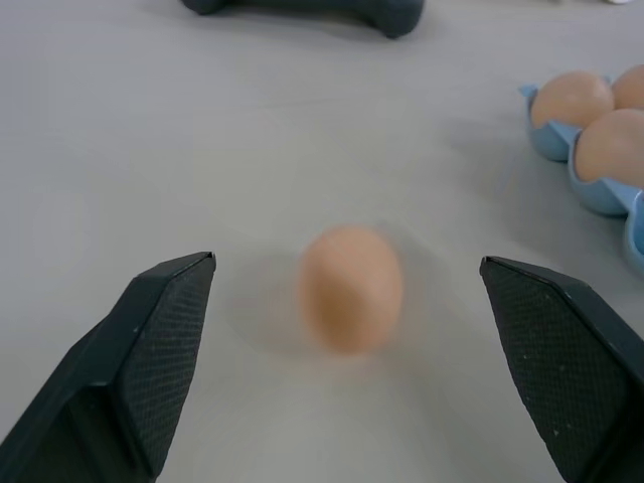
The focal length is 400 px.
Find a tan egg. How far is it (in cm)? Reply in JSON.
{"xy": [349, 277], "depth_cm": 13.0}
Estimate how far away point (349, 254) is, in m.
0.135
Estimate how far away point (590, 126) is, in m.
0.185
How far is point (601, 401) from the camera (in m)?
0.061
